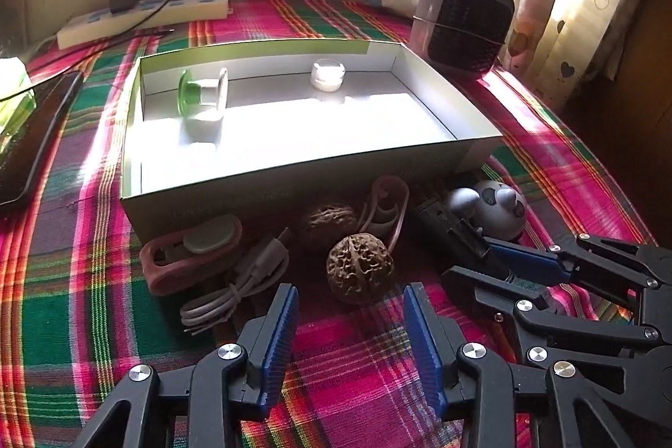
### What depth would a depth sensor at the camera report for the brown wrinkled walnut at pixel <359, 268>? No need to be exact.
From the lens, the brown wrinkled walnut at pixel <359, 268> is about 125mm away.

### Planning a pinch grasp on the brown wrinkled walnut at pixel <359, 268>: how wide is it? No need to be exact.
The width across the brown wrinkled walnut at pixel <359, 268> works out to 29mm.

